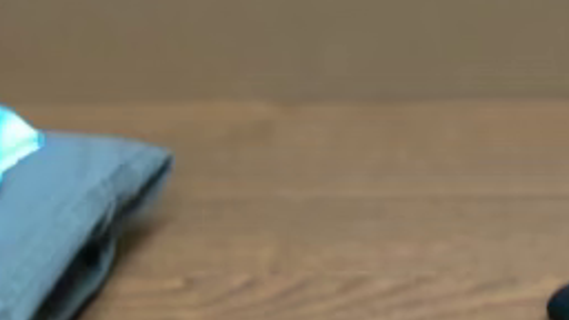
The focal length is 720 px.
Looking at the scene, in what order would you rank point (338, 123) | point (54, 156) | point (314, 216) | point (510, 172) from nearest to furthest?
point (54, 156)
point (314, 216)
point (510, 172)
point (338, 123)

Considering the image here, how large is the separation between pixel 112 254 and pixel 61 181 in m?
0.050

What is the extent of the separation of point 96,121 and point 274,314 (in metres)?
0.294

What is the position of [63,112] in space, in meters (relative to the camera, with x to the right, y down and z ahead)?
(-0.185, -0.040, 0.624)

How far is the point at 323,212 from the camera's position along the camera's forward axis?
1.529 feet

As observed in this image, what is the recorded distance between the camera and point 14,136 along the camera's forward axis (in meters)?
0.415

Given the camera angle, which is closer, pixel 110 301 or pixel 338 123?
pixel 110 301

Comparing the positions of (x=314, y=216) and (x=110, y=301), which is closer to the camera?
(x=110, y=301)

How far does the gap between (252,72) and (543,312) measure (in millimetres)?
333

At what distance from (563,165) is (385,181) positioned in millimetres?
130

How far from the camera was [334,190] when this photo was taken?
1.602ft

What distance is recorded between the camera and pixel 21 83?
0.638 m

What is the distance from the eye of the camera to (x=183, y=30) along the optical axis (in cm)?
60.1

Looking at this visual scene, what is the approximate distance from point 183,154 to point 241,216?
10.2 centimetres

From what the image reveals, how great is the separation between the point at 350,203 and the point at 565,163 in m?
0.163

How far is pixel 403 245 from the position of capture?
428 millimetres

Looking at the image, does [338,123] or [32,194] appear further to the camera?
[338,123]

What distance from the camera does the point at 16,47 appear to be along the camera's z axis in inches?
24.47

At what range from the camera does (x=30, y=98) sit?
25.37 inches

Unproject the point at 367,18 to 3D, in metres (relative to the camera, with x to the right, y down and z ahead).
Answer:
(0.068, -0.114, 0.584)

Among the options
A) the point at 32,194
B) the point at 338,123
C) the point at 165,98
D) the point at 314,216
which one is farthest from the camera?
the point at 165,98

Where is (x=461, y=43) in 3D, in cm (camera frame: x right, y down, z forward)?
(14.6, -9.6, 58.7)

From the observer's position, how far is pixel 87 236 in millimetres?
356
